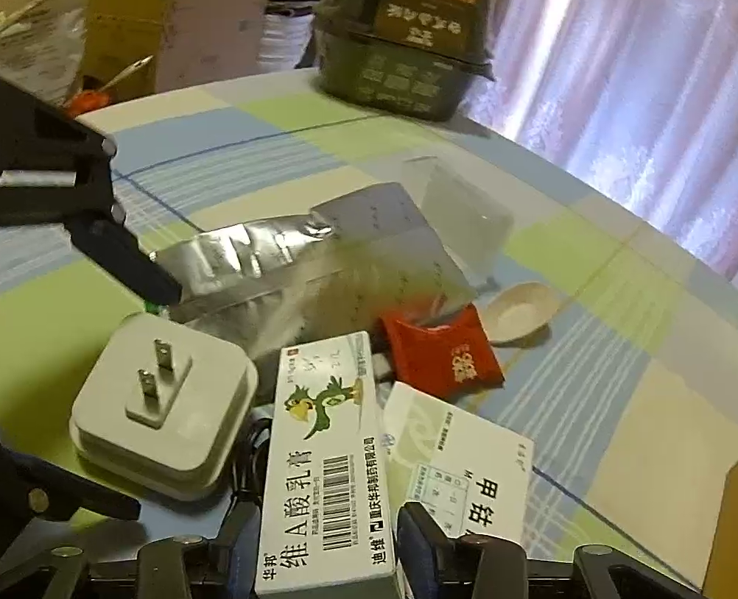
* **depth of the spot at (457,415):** 9.0 inches
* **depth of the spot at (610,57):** 47.1 inches
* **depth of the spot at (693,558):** 9.0 inches
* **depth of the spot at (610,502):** 9.6 inches
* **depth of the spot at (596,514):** 9.3 inches
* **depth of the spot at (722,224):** 46.0 inches
